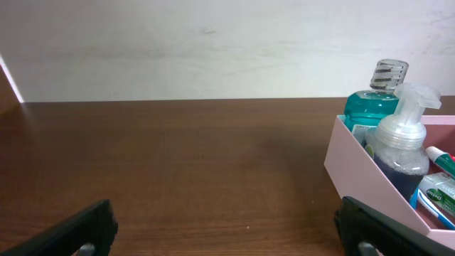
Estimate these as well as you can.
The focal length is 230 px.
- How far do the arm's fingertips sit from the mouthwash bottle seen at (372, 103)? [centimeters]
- That's about 27.3 cm.
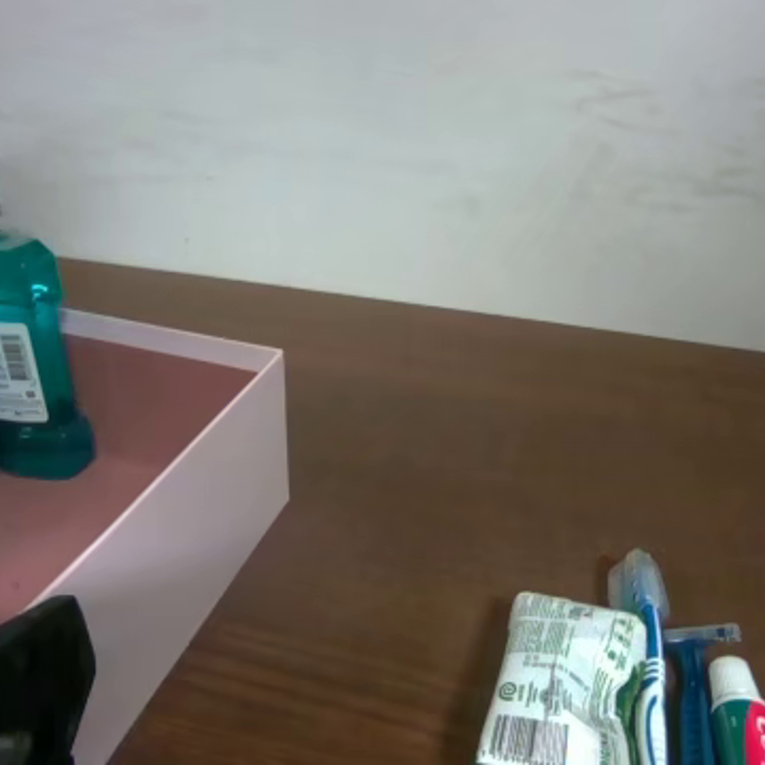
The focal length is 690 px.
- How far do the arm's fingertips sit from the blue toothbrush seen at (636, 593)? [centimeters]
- That's about 24.8 cm.
